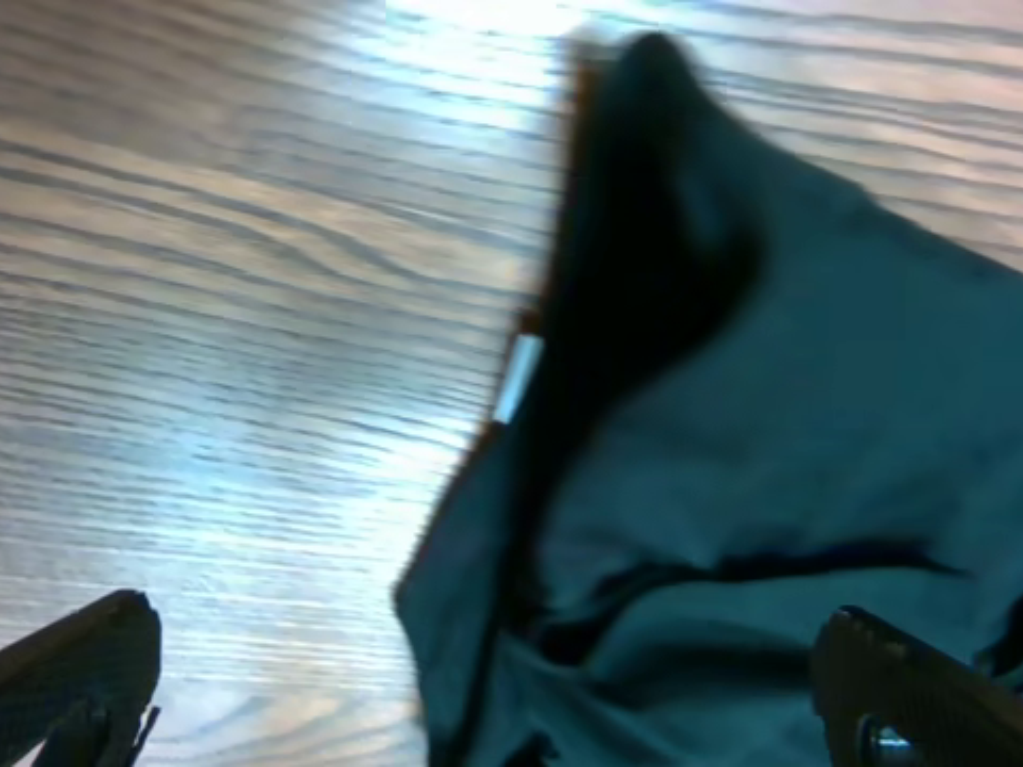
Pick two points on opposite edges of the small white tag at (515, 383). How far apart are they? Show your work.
True size: about 2.6 cm
Opposite edges: (504, 422), (531, 332)
Apparent size = sqrt((531 - 504)^2 + (422 - 332)^2) = 94 px
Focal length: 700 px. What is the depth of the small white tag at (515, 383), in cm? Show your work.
Distance from the camera = focal length * true size / apparent size = 700 * 2.6 / 94 = 19.4 cm
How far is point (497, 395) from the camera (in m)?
0.186
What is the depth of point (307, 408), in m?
0.176
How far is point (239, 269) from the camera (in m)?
0.156
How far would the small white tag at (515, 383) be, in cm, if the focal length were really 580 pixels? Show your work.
Distance from the camera = focal length * true size / apparent size = 580 * 2.6 / 94 = 16.0 cm
